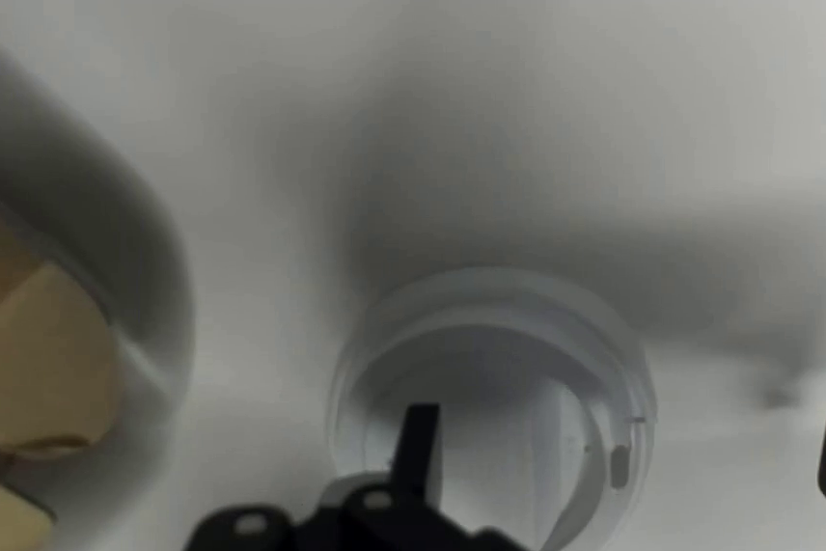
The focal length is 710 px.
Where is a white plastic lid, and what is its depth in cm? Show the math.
Location: (497, 344)
Edges: (354, 337), (649, 459)
Apparent span = √((649 − 354)² + (459 − 337)²) = 319 px
Actual span ≈ 7.9 cm
Distance from the camera = focal length × actual span ÷ apparent span = 710 × 7.9 ÷ 319 = 17.6 cm
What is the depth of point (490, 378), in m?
0.170
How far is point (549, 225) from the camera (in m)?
0.167
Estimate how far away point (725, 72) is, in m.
0.152
